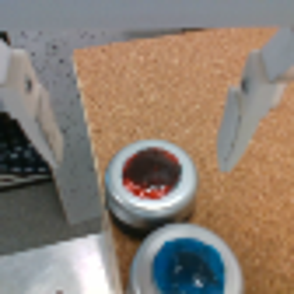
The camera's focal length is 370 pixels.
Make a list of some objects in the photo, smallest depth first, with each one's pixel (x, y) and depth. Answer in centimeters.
- silver blue round container: [141, 281]; 21.2 cm
- silver blue round container: [127, 208]; 24.9 cm
- silver red round container: [152, 183]; 25.2 cm
- silver metal plate: [68, 267]; 69.0 cm
- black keyboard: [19, 162]; 163.1 cm

